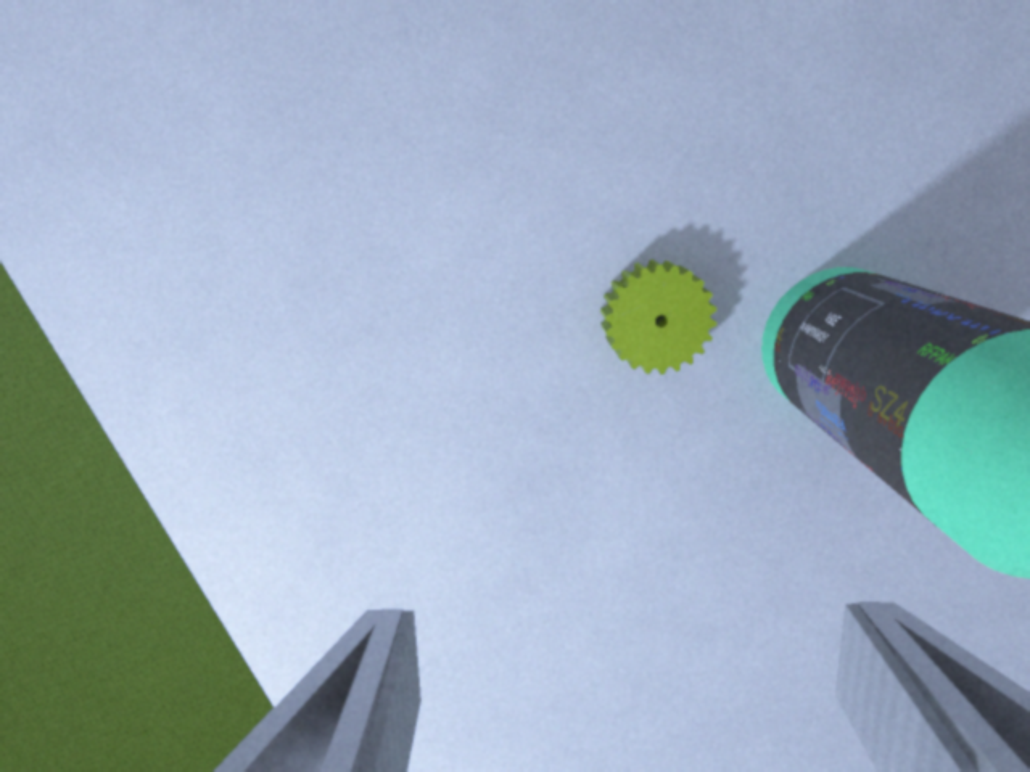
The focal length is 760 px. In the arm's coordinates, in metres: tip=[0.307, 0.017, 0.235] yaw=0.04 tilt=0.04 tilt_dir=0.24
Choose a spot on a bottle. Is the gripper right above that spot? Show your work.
Bottle: pixel (916, 399)
Where the gripper would land: (533, 289)
Offset right in the image: about 0.103 m
Offset up in the image: about -0.014 m
Image right, in the arm's axes = (cos(yaw), sin(yaw)) = (cos(0.04), sin(0.04)) = (0.999, 0.040)
Image up, in the arm's axes = (-sin(yaw), cos(yaw)) = (-0.040, 0.999)
Move = offset right * image right + offset up * image up = 0.103 * (0.999, 0.040) + (-0.014) * (-0.040, 0.999) = (0.103, -0.010) m
Target = tip + move = (0.307, 0.017) + (0.103, -0.010) = (0.410, 0.007) m
Distance to move = sqrt(0.103^2 + (-0.010)^2) = 0.103 m
Lined up (within 0.02 m)? 0.103 >= 0.02, so no
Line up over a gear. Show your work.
Gear: pixel (673, 324)
Where the gripper would land: (533, 289)
Offset right in the image: about 0.057 m
Offset up in the image: about -0.013 m
Image right, in the arm's axes = (cos(yaw), sin(yaw)) = (cos(0.04), sin(0.04)) = (0.999, 0.040)
Image up, in the arm's axes = (-sin(yaw), cos(yaw)) = (-0.040, 0.999)
Move = offset right * image right + offset up * image up = 0.057 * (0.999, 0.040) + (-0.013) * (-0.040, 0.999) = (0.057, -0.011) m
Target = tip + move = (0.307, 0.017) + (0.057, -0.011) = (0.364, 0.006) m
Distance to move = sqrt(0.057^2 + (-0.011)^2) = 0.058 m
Lined up to begin with (within 0.02 m)? 0.058 >= 0.02, so no
